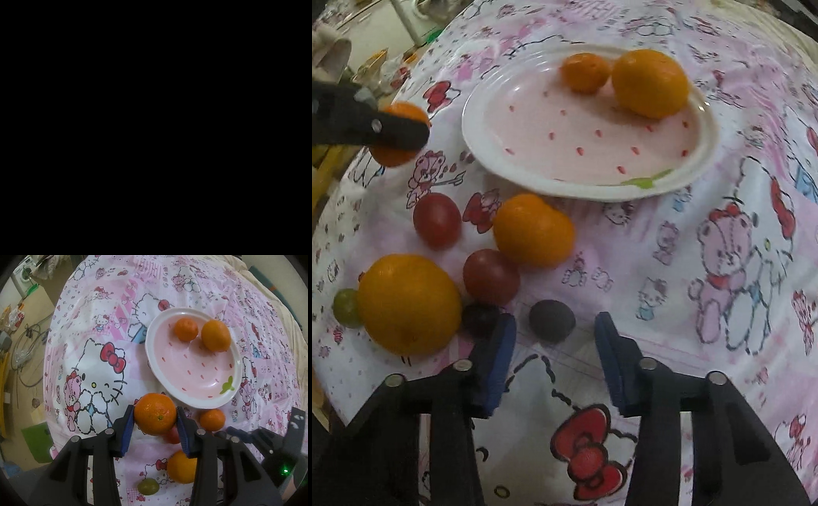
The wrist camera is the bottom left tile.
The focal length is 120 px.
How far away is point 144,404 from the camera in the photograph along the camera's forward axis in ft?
0.34

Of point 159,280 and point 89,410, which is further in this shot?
point 159,280

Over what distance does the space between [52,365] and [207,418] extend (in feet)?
0.97

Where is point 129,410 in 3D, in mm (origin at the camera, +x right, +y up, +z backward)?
(-23, -29, -106)

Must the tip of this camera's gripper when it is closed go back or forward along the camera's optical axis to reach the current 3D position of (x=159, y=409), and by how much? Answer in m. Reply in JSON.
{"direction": "back", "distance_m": 0.030}

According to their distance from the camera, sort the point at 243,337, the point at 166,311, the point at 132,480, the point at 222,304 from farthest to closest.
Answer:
the point at 222,304 > the point at 243,337 > the point at 166,311 > the point at 132,480

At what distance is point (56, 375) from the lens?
15.1 centimetres

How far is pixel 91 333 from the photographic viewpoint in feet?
0.51

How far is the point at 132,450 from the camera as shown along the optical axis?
14.3cm

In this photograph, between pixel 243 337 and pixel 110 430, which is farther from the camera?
pixel 243 337

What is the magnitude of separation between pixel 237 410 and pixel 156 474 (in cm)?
19.5

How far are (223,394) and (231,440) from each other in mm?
138

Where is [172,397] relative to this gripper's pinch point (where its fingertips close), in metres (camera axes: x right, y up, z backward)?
(0.027, 0.006, -0.049)

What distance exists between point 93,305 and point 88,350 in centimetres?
9.5

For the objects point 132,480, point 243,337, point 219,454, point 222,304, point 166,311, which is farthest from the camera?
point 222,304

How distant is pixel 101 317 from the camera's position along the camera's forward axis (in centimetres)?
16.6

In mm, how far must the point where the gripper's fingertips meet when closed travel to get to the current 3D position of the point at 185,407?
70

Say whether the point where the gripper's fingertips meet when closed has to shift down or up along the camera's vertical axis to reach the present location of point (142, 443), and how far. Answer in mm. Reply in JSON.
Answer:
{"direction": "down", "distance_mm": 58}

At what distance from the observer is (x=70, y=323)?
171mm

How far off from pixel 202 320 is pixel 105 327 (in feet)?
0.63

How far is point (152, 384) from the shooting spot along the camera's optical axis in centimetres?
17.7

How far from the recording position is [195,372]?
0.20 meters

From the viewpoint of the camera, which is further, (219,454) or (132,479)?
(132,479)

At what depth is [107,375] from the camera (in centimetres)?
15.2

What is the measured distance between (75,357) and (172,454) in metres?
0.21

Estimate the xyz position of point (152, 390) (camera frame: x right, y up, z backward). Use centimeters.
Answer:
(-0.3, -1.7, -17.5)

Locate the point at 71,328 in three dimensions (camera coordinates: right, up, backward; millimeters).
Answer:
(-153, 94, -165)
